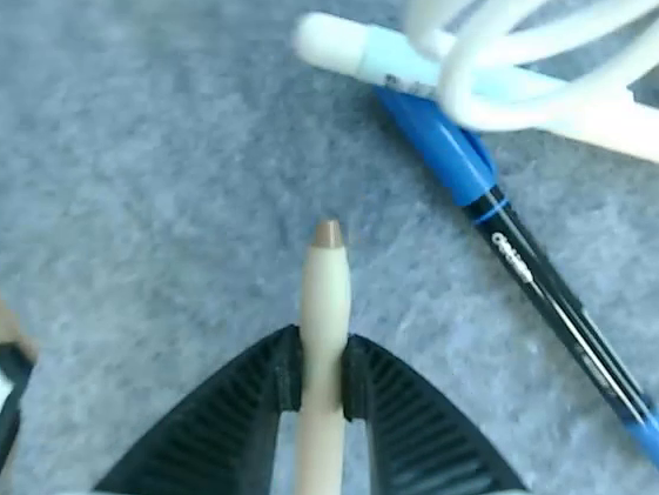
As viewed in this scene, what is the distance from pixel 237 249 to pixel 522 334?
87mm

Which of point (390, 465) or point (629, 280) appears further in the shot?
point (629, 280)

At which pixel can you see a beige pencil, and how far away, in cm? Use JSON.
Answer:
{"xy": [322, 302], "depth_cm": 12.2}

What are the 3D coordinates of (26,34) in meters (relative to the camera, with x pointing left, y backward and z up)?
(0.085, -0.153, 0.060)

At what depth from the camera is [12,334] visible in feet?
0.528

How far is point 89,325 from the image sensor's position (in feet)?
0.527

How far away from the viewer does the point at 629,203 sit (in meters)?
0.147

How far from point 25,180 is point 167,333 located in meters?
0.060

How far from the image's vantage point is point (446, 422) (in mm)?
95

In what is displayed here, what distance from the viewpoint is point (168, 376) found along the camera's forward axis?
0.160 meters

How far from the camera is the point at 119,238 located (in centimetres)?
15.8

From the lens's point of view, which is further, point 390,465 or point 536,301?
point 536,301

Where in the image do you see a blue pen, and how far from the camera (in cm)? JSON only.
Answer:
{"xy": [528, 272], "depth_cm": 14.5}

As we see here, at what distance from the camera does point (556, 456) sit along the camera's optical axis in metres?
0.156

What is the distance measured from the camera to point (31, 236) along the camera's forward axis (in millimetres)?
160

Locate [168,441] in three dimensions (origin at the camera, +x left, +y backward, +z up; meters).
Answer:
(0.027, -0.091, -0.033)

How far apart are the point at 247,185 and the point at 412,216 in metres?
0.049

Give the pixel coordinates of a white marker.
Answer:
[516, 95]

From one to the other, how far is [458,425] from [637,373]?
88 millimetres
